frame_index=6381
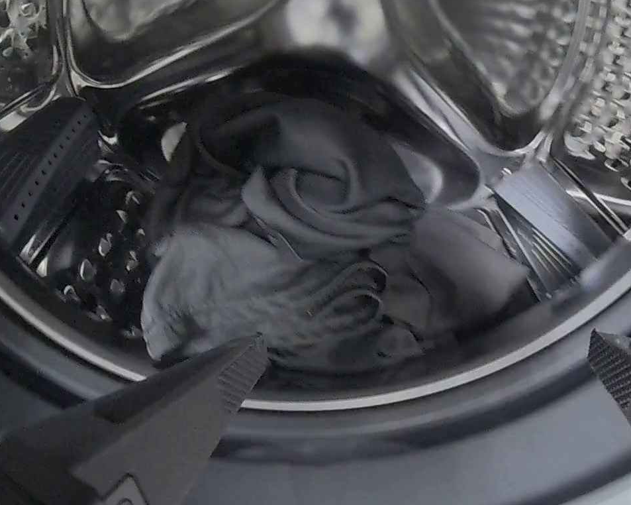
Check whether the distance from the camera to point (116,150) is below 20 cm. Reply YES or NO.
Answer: NO
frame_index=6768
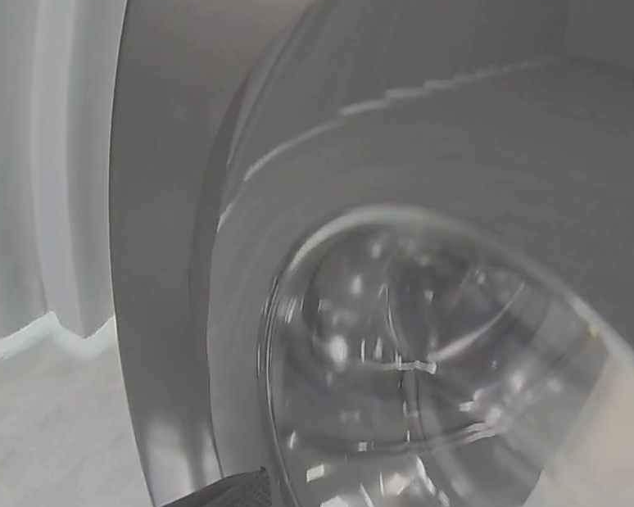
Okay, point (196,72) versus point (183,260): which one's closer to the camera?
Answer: That would be point (196,72).
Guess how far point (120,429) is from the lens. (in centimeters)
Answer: Roughly 75.4 cm from the viewpoint.
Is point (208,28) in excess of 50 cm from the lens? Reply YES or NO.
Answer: NO
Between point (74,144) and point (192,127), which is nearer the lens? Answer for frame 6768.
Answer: Point (192,127) is closer to the camera.
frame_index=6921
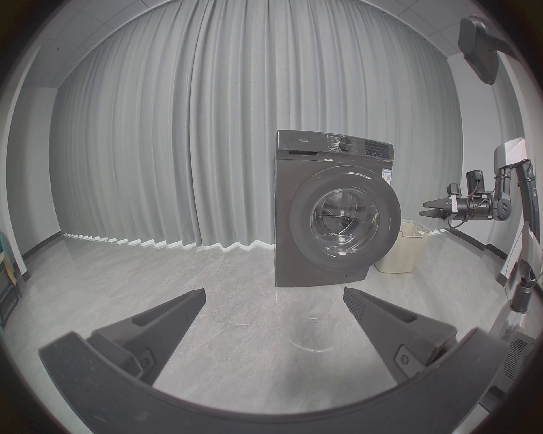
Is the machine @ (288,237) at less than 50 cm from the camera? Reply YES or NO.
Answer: NO
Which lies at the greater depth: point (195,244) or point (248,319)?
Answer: Point (195,244) is the more distant one.
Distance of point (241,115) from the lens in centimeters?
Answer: Roughly 93.8 cm.
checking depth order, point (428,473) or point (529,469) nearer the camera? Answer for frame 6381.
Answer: Looks like point (529,469).
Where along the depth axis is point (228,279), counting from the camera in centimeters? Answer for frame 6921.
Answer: Somewhere near 90.9 cm.
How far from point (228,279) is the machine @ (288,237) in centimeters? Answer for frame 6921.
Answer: That's roughly 52.1 cm.
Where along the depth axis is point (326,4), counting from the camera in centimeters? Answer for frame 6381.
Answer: Roughly 21.0 cm.
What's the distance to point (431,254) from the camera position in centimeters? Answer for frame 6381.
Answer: Its depth is about 21.2 cm.
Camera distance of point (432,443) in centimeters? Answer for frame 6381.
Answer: That's 15.7 cm.
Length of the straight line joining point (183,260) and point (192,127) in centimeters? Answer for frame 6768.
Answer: Around 10.3 cm.
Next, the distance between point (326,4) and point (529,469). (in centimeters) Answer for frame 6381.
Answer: Close to 30.2 cm.
